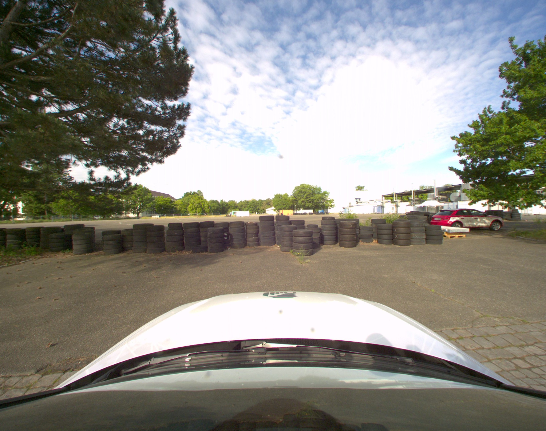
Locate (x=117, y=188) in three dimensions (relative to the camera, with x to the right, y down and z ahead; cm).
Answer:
(-948, -149, 1212)

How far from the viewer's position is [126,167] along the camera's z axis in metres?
9.87

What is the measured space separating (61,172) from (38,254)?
19.5ft

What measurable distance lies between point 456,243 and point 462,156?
381 cm

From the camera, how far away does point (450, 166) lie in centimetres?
1134

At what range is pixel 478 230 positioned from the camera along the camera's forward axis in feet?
42.0

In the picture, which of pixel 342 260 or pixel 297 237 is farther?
pixel 297 237

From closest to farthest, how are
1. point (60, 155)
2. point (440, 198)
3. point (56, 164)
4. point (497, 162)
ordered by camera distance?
1. point (60, 155)
2. point (56, 164)
3. point (497, 162)
4. point (440, 198)

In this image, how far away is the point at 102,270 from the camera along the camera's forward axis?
5726 mm

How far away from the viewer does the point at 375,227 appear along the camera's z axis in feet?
32.1

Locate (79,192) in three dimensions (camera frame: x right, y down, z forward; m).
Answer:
(-9.27, -0.99, 9.58)

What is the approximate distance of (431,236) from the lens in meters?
8.74

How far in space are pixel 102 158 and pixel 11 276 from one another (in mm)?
3795

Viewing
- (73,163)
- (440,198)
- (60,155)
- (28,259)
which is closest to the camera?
(60,155)

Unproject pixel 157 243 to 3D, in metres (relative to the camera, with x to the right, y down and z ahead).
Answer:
(-4.79, 1.15, 8.19)

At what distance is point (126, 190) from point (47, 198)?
313 centimetres

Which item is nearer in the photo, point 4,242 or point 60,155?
point 60,155

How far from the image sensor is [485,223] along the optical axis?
1288 cm

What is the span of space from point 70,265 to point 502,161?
17.4 metres

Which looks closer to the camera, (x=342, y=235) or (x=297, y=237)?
(x=297, y=237)

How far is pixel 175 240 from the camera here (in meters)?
8.33

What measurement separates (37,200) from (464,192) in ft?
66.2

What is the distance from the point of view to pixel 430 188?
2234 inches
